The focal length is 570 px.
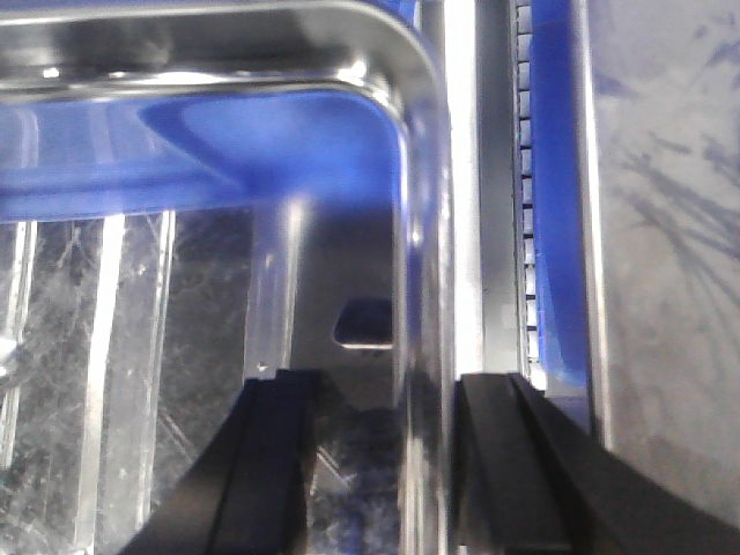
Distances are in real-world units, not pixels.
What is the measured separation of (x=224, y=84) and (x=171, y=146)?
0.093ft

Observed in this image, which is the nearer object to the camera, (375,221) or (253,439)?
(253,439)

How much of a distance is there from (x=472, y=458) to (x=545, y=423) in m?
0.01

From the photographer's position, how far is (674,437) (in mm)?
105

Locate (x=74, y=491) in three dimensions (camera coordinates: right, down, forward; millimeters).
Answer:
(-83, 65, 162)

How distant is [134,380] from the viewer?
0.549ft

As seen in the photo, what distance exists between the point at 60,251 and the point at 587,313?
149 mm

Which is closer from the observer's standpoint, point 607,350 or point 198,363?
point 607,350

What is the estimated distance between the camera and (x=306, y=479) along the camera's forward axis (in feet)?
0.35

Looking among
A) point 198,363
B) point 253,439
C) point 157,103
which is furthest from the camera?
point 198,363

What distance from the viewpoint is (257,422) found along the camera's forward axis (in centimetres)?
9.7

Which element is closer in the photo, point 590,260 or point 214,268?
point 590,260

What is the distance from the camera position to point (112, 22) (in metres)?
0.11

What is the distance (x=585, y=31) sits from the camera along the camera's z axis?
0.12m

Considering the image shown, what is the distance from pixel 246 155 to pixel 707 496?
120 mm

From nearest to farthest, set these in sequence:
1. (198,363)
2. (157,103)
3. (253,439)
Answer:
(253,439) → (157,103) → (198,363)

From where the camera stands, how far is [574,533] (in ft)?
0.24

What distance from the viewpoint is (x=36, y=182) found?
0.15 metres

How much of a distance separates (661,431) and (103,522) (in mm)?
146

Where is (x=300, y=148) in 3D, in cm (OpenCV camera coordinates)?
(-1.8, -2.7, 14.1)

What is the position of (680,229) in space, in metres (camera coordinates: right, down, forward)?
(0.059, -0.005, 0.112)

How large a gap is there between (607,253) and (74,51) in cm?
11.5

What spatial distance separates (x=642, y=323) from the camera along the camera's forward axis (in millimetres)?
109
